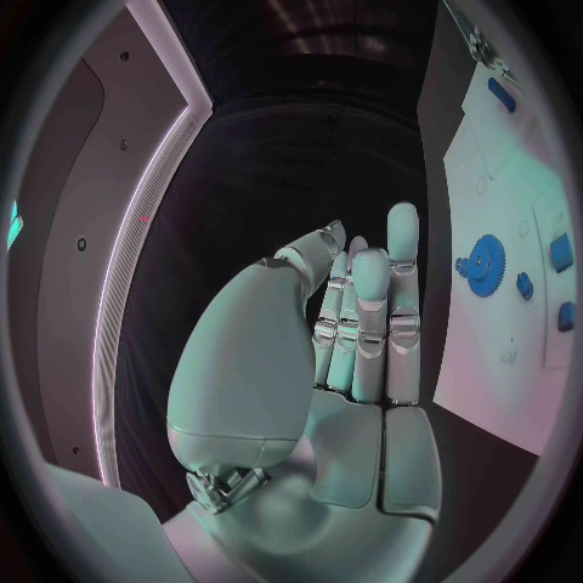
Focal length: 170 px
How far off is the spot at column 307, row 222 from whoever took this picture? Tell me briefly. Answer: I'd say 64.5 cm.
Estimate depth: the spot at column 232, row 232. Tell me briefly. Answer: That's 73.6 cm.
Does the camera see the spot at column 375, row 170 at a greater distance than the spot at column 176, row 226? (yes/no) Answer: No.
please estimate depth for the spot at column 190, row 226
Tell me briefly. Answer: I'd say 83.5 cm.
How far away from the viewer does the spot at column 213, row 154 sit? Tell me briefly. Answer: The camera is 92.9 cm from the spot at column 213, row 154.
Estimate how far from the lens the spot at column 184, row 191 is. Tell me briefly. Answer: The spot at column 184, row 191 sits about 93.4 cm away.
